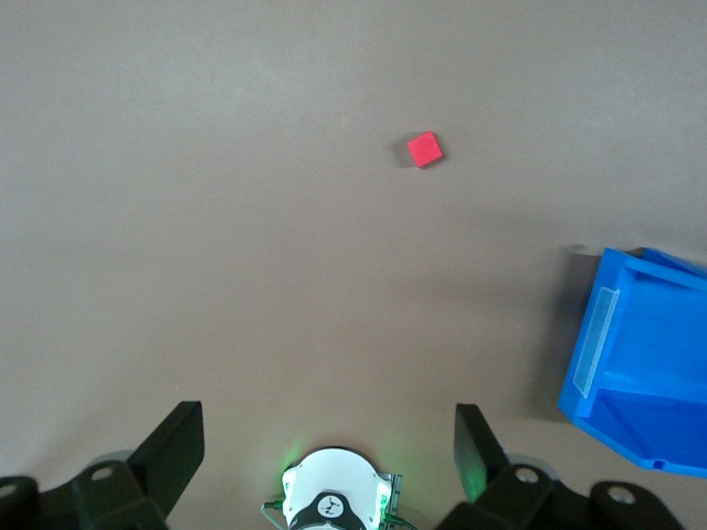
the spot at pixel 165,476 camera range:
12.2 centimetres
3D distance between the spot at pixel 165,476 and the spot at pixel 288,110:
51.1 centimetres
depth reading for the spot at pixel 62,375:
71.7 centimetres
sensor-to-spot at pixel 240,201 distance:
59.8 centimetres
